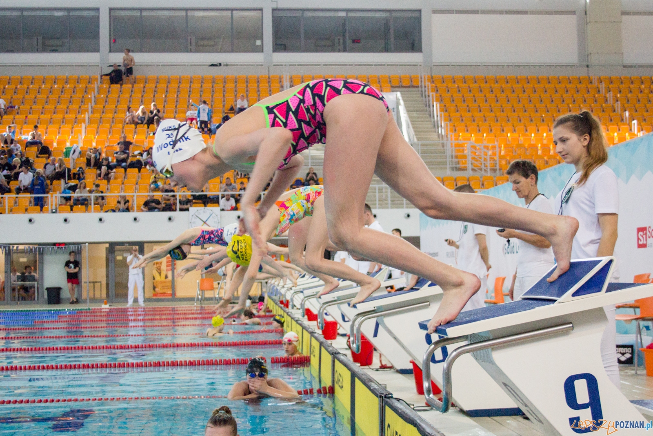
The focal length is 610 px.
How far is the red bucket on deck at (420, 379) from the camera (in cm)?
396.9
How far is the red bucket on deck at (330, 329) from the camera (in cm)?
697.3
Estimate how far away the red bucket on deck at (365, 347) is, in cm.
539.1
